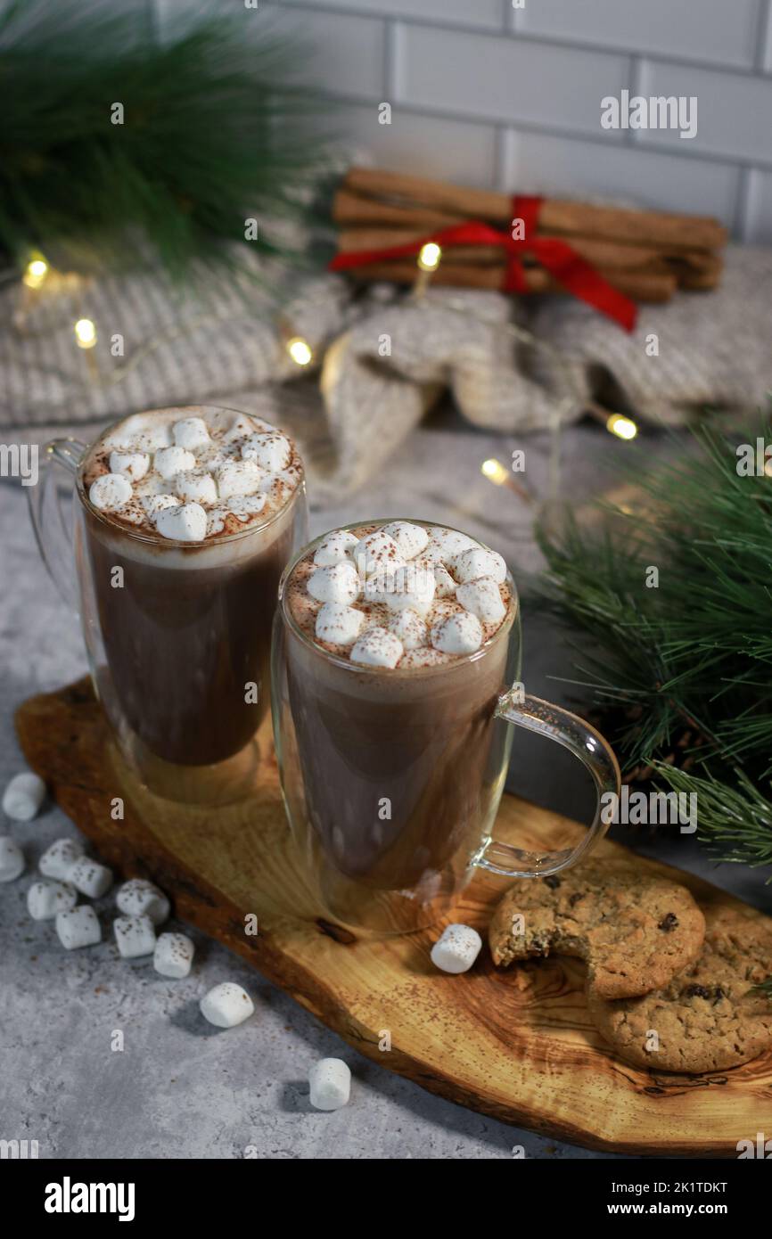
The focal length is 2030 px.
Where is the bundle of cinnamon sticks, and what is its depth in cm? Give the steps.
Position in the image: (583, 227)
Edge pixels: (333, 216), (720, 260)
Size in the image = sqrt((720 - 333)**2 + (260 - 216)**2) = 389 px
Physical size ~ 19.1 cm
Distance from the camera = focal length * physical size / size in the image = 2030 * 19.1 / 389 = 99.7 cm
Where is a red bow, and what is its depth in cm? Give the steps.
Position in the image: (515, 250)
Edge pixels: (337, 254), (635, 304)
Size in the image = sqrt((635 - 337)**2 + (304 - 254)**2) = 302 px
Physical size ~ 14.6 cm
Distance from the camera = focal length * physical size / size in the image = 2030 * 14.6 / 302 = 98.1 cm
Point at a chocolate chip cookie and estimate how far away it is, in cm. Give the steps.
Position in the image: (603, 924)
Edge pixels: (493, 914), (702, 937)
Size in the image = sqrt((702 - 493)**2 + (937 - 914)**2) = 210 px
Physical size ~ 7.2 cm
Distance from the camera = focal length * physical size / size in the image = 2030 * 7.2 / 210 = 69.6 cm
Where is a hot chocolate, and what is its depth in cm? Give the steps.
Position in the image: (397, 699)
Edge pixels: (397, 889), (400, 521)
Size in the image = sqrt((400 - 397)**2 + (889 - 521)**2) = 368 px
Physical size ~ 12.1 cm
Distance from the camera = focal length * physical size / size in the image = 2030 * 12.1 / 368 = 66.7 cm
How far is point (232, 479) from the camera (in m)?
0.69
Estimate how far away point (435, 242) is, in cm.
98.8
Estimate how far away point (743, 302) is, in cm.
98.5
